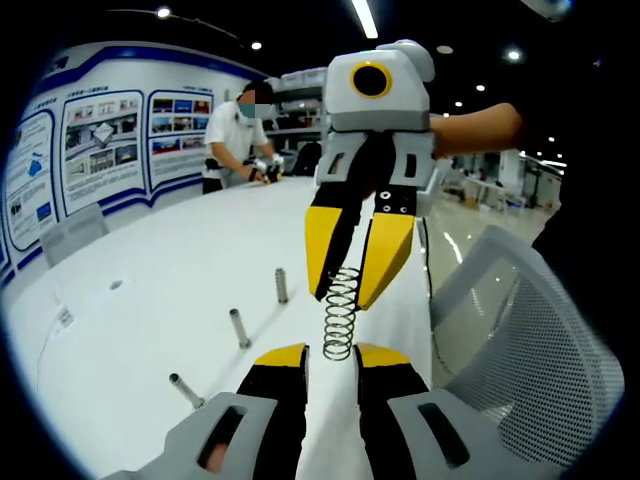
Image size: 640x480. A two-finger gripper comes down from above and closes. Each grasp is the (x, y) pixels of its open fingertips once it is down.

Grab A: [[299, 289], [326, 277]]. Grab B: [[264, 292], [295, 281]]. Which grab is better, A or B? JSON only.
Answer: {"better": "B", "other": "misses"}

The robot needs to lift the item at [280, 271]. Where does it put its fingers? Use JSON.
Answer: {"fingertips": [[271, 294], [291, 282]]}

